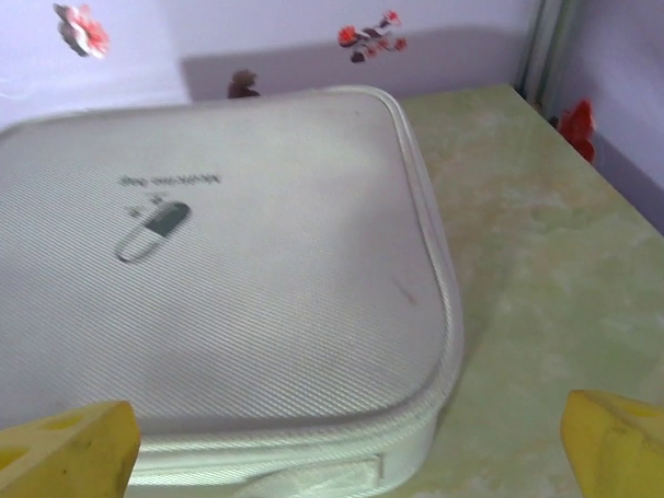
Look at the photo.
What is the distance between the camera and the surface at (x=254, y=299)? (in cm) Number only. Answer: 16.3
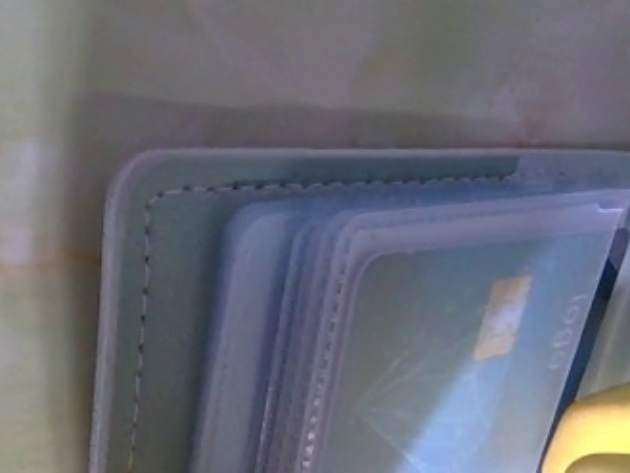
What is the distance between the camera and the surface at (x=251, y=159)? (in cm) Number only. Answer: 7.8
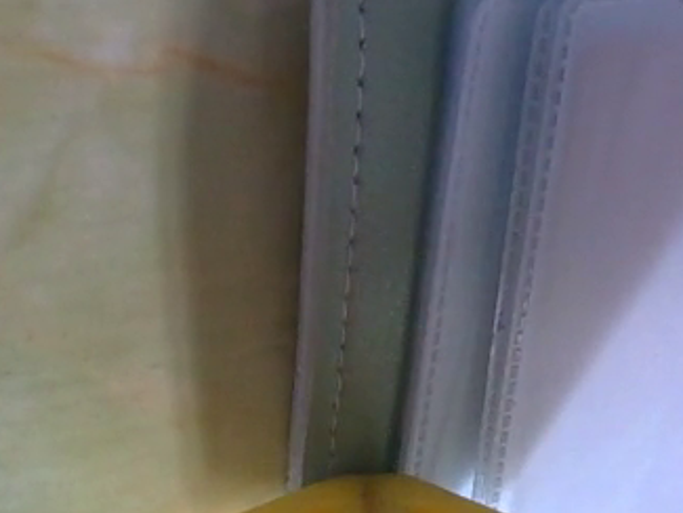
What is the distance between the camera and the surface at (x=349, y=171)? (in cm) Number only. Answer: 7.5
